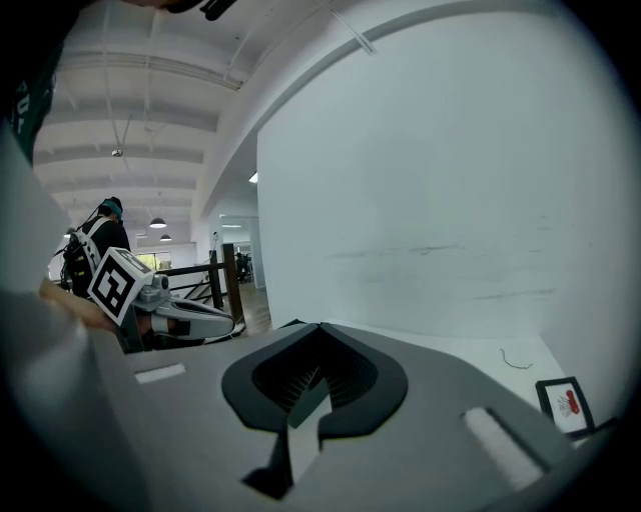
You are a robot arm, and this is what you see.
| range to point <429, 241> | 394 mm |
| point <343, 145> range from camera | 540 mm |
| point <194, 339> z distance from camera | 143 mm |
| point <247, 152> camera range | 1256 mm |
| farther from viewpoint point <277, 207> vs point <337, 218> | Point <277, 207> |
| depth to point <210, 232> | 3367 mm |
